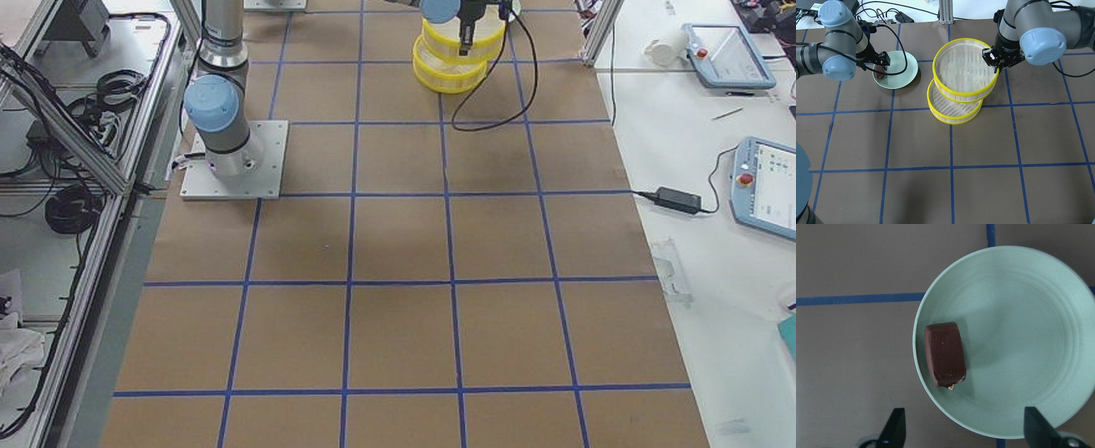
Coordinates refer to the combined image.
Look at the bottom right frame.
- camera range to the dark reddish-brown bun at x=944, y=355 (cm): 21.1
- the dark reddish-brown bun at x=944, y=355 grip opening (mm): 37
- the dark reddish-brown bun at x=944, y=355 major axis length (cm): 6.7
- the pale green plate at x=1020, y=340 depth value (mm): 247
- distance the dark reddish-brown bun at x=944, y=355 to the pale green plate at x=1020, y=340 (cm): 9.5
